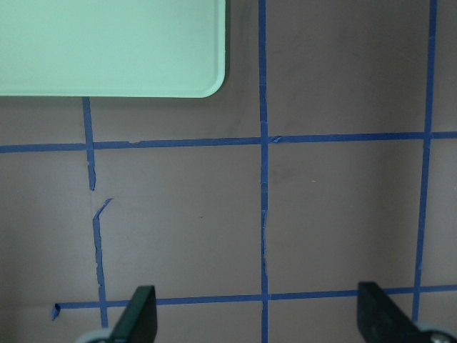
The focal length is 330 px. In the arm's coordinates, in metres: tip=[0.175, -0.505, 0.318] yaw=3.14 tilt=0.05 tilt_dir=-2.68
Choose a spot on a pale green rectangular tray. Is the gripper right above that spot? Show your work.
Pale green rectangular tray: pixel (81, 48)
Where the gripper would land: (230, 194)
Gap right in the image ≈ -0.193 m
Gap up in the image ≈ 0.205 m
Image right, in the arm's axes = (cos(yaw), sin(yaw)) = (cos(3.14), sin(3.14)) = (-1.000, 0.002)
Image up, in the arm's axes = (-sin(yaw), cos(yaw)) = (-0.002, -1.000)
Move = gap right × image right + gap up × image up = -0.193 × (-1.000, 0.002) + 0.205 × (-0.002, -1.000) = (0.193, -0.205) m
Target = tip + move = (0.175, -0.505) + (0.193, -0.205) = (0.368, -0.710) m
Distance to move = √(0.193² + (-0.205)²) = 0.282 m
Lined up (within 0.02 m)? 0.282 ≥ 0.02, so no
